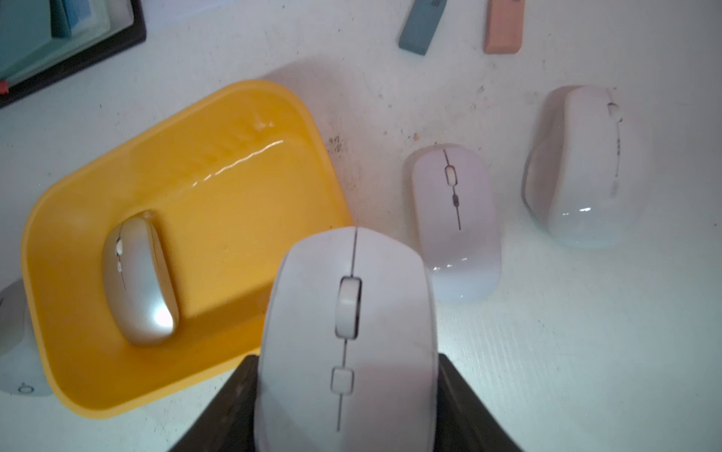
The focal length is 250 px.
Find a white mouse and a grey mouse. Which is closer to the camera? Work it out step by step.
White mouse: at (349, 360), depth: about 7.3 cm
Grey mouse: at (136, 278), depth: about 22.5 cm
Depths: 7.3 < 22.5
Answer: white mouse
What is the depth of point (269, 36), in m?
0.249
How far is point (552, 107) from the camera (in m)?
0.207
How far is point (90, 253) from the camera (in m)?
0.231
